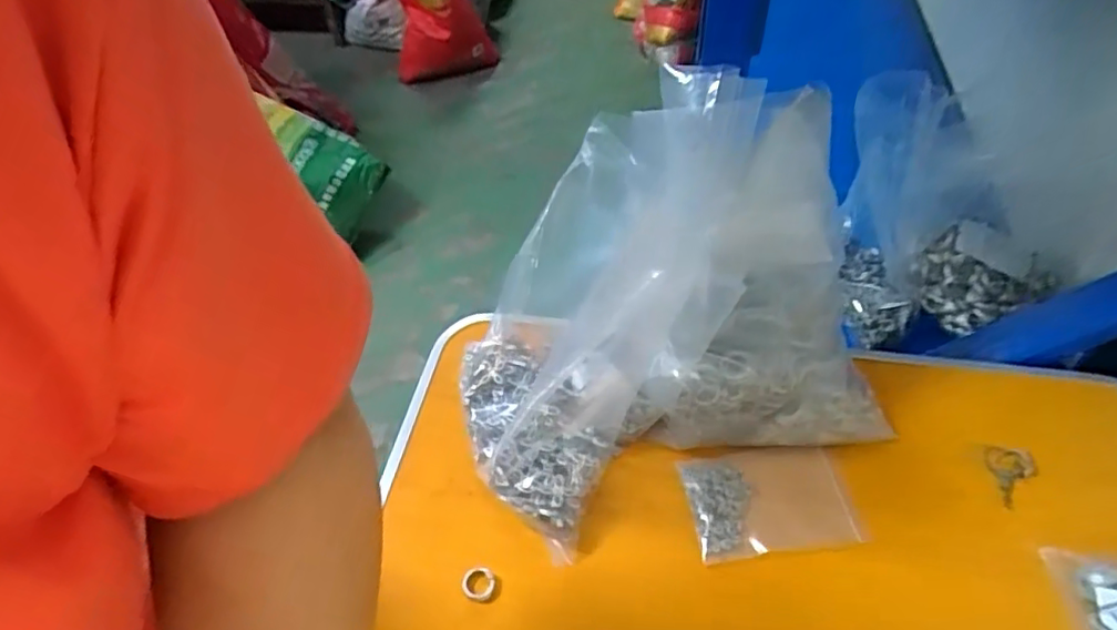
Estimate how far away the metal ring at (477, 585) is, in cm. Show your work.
Endpoints: (460, 585), (498, 585)
Real size ≈ 2.6 cm
Size in pixels = 498 − 460 = 38 px
Focal length ≈ 680 px
Distance = focal length × real size / size in pixels = 680 × 2.6 / 38 = 46.5 cm
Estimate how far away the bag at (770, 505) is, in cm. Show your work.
Endpoints: (690, 510), (844, 490)
Real size ≈ 11.2 cm
Size in pixels = √((844 − 690)² + (510 − 490)²) = 155 px
Distance = focal length × real size / size in pixels = 680 × 11.2 / 155 = 49.1 cm
